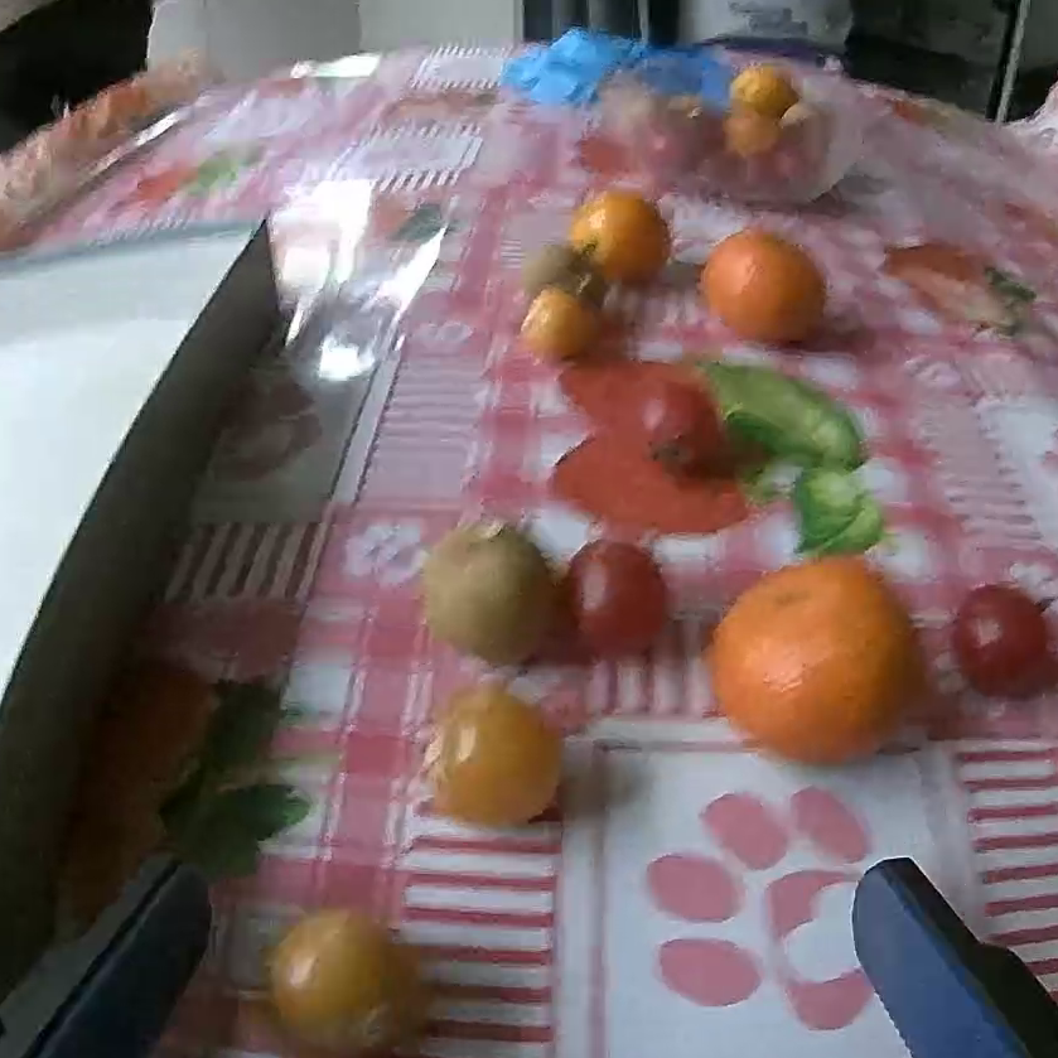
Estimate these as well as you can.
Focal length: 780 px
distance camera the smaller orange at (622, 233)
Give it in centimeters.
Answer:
22.3
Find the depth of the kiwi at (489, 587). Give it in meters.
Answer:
0.133
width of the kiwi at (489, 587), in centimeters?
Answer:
2.5
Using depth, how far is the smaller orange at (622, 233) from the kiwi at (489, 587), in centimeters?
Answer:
15.5
